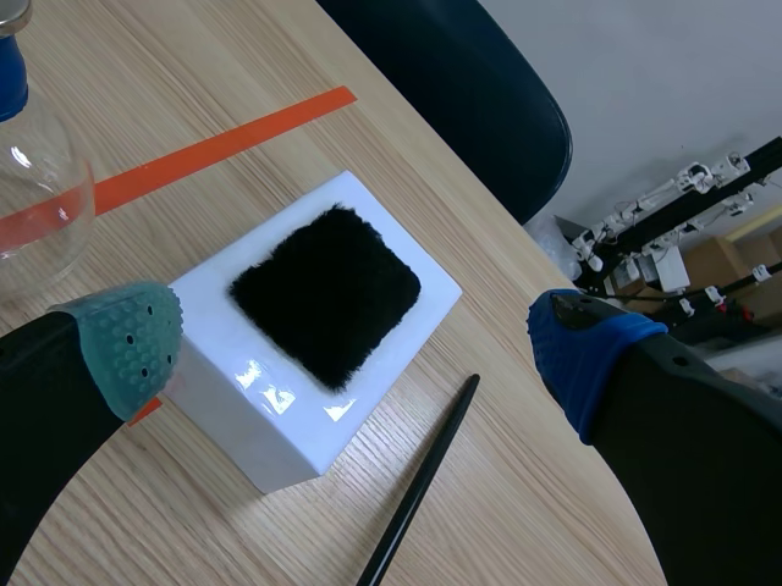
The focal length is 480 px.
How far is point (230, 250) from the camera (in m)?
0.238
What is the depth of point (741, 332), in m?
2.106
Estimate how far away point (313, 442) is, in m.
0.220
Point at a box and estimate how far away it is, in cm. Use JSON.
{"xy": [253, 399], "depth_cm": 21.5}
